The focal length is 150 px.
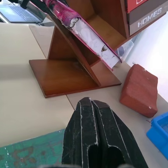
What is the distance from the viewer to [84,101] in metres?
0.080

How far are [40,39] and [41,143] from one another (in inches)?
18.16

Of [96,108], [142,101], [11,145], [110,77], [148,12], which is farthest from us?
[110,77]

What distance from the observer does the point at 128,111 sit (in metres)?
0.482

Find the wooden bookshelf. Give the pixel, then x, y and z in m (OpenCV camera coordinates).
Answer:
(109,24), at (0.073, -0.174, 0.446)

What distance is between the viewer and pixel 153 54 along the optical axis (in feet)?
3.059

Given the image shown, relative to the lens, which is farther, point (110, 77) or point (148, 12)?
point (110, 77)

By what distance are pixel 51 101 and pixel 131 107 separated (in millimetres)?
257

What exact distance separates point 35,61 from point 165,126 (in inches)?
18.98

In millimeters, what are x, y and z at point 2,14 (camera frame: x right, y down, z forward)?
(-573, -489, 1030)

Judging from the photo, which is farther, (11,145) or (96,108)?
(11,145)

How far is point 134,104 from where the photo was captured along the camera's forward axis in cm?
48.2

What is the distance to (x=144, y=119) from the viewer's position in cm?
47.9

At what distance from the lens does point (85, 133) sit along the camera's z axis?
0.061 meters

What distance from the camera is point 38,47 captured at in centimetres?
57.3

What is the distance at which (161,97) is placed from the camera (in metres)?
0.619

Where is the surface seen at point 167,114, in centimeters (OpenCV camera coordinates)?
(24.2, 9.0, 44.1)

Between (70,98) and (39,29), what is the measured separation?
41.9 centimetres
